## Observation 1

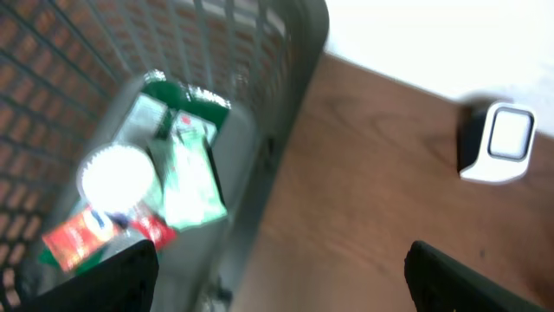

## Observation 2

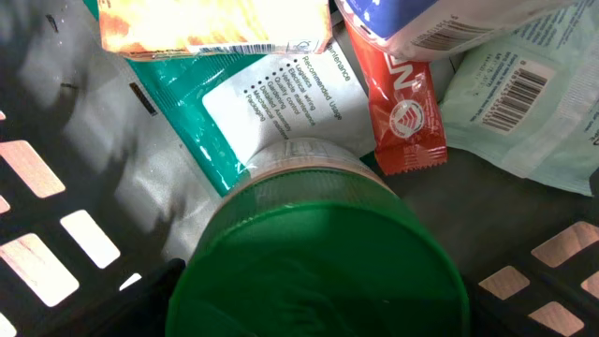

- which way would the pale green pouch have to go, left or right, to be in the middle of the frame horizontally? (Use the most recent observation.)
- Left.
